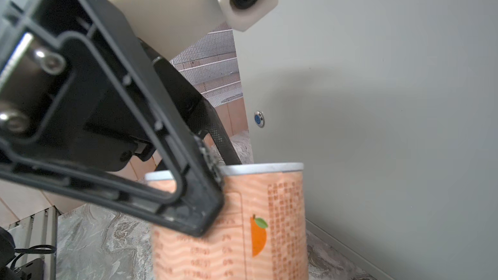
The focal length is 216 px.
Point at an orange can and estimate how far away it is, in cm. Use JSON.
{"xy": [231, 257], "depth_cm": 7.2}
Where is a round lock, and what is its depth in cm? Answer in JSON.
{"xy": [258, 119], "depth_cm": 37.0}
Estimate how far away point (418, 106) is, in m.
0.180
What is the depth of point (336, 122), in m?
0.252
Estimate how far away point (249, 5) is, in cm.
11.6
